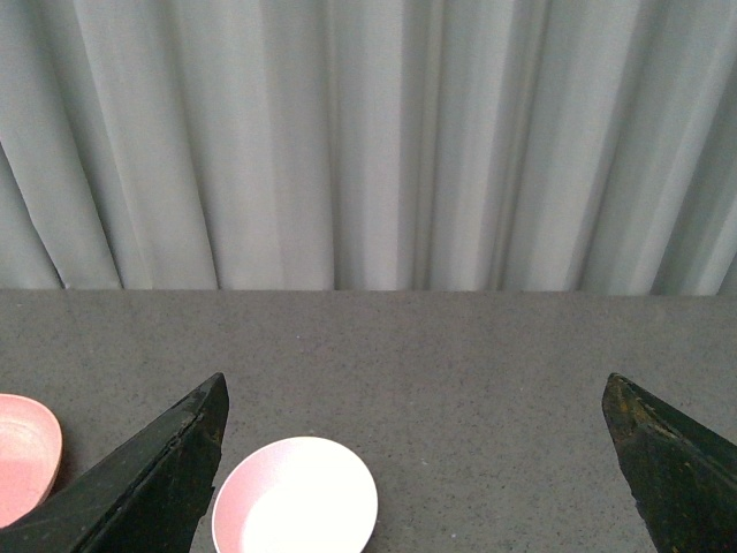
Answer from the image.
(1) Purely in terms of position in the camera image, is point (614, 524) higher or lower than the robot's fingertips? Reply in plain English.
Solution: In the camera image, point (614, 524) appears lower than the robot's fingertips.
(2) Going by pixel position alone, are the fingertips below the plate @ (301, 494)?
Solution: No.
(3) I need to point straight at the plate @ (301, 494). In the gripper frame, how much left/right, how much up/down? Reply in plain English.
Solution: Go 69 mm to the left and 296 mm down.
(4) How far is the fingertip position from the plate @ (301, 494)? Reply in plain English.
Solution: Distance from the fingertips to the plate @ (301, 494): 352 mm.
